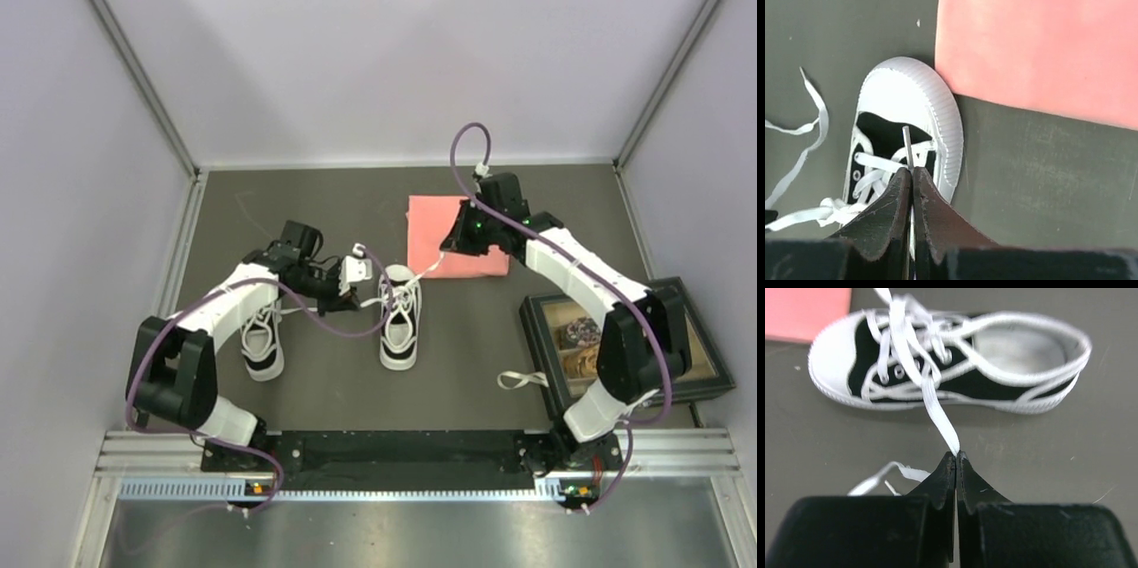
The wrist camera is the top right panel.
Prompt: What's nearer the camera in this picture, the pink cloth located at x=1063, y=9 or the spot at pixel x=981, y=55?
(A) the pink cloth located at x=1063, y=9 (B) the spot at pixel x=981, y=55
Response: (A)

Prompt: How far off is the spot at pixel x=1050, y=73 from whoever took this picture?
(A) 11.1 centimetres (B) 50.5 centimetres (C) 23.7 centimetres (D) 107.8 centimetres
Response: (C)

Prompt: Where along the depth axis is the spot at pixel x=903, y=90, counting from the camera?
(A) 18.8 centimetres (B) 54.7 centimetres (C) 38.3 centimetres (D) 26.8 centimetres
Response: (D)

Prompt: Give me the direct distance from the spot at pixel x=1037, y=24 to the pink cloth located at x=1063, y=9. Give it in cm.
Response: 1.8 centimetres

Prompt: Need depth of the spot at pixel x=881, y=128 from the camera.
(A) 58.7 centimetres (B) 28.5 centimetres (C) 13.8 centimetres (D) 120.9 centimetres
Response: (B)

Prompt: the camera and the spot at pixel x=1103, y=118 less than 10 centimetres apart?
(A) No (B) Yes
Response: (A)

